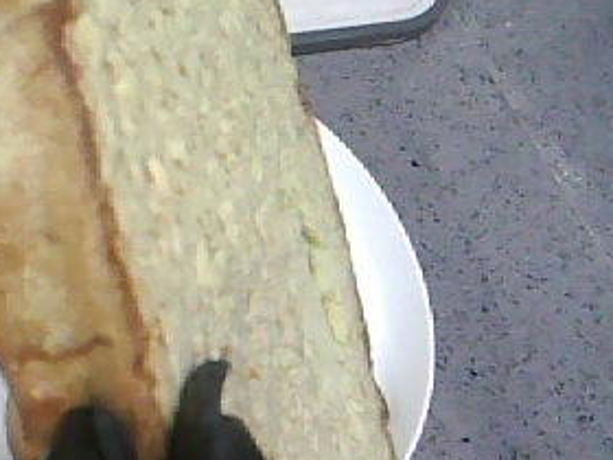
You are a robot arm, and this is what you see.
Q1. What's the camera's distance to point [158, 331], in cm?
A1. 11.9 centimeters

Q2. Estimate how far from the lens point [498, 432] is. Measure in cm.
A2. 37.3 centimeters

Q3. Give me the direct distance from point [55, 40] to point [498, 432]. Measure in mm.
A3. 287 millimeters

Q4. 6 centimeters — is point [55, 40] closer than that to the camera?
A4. nope

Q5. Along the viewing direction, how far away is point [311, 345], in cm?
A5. 17.0 centimeters

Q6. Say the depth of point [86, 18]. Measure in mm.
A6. 120 millimeters

